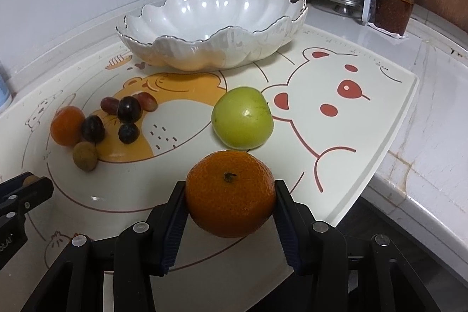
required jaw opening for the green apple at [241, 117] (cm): 4.4
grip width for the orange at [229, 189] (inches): 1.7
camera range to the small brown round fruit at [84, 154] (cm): 16.3
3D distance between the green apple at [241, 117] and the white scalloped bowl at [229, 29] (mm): 89
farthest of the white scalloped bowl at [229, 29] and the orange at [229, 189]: white scalloped bowl
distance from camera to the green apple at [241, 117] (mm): 153
